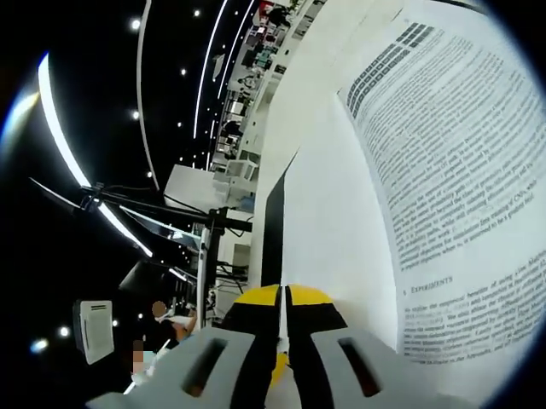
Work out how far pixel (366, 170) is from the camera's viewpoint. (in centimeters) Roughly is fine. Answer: Estimated at 13 cm.
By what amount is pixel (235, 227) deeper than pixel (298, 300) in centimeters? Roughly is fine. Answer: Around 51 cm deeper.
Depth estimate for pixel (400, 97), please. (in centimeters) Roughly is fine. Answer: Roughly 9 cm.
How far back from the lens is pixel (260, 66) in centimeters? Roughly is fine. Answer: About 409 cm.
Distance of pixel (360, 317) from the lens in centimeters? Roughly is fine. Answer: About 10 cm from the camera.
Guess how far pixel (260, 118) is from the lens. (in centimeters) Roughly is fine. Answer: Around 225 cm.
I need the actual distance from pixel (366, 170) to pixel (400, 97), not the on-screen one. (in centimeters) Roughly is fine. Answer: My estimate is 7 cm.
